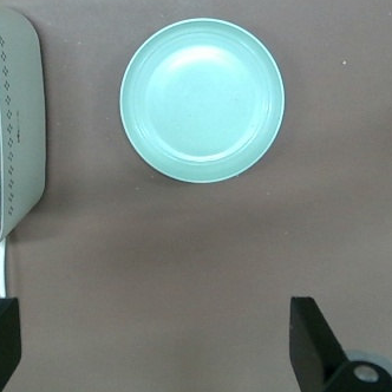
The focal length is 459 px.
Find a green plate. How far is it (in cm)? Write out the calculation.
Location: (203, 100)
Edges: (119, 100), (283, 100)
Apparent size = 283 − 119 = 164 px
Physical size ≈ 20.0 cm
Distance from the camera = focal length × physical size ÷ apparent size = 459 × 20.0 ÷ 164 = 56.0 cm
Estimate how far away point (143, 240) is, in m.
0.600
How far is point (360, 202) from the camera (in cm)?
60.8
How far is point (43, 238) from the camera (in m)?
0.592
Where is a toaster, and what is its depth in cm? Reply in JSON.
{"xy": [10, 130], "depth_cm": 42.4}
